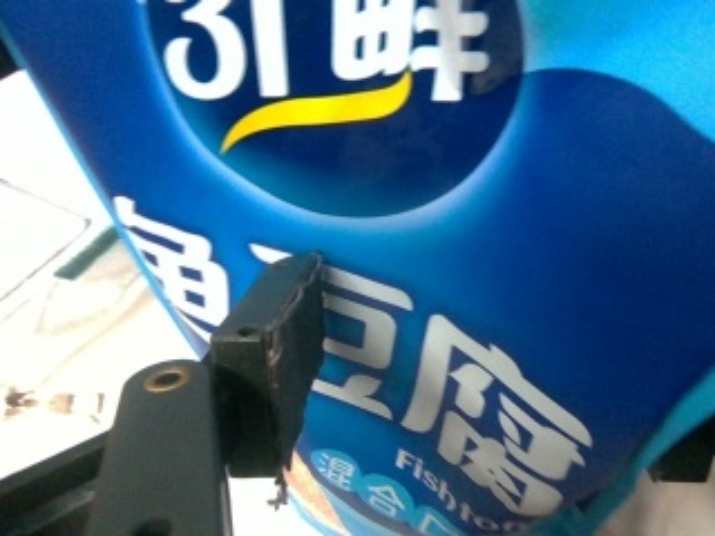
Prompt: So which is further, the surface at (x=389, y=396) or the surface at (x=41, y=206)?
Response: the surface at (x=41, y=206)

Prompt: distance the surface at (x=59, y=405) and the surface at (x=41, y=206)
Response: 23.1 centimetres

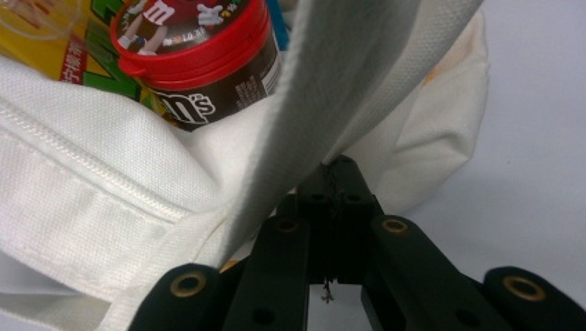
Prompt: So which is further, the surface at (x=114, y=72) or the surface at (x=308, y=164)?
Response: the surface at (x=114, y=72)

Prompt: distance the surface at (x=361, y=217) and the surface at (x=141, y=168)
Response: 8.7 centimetres

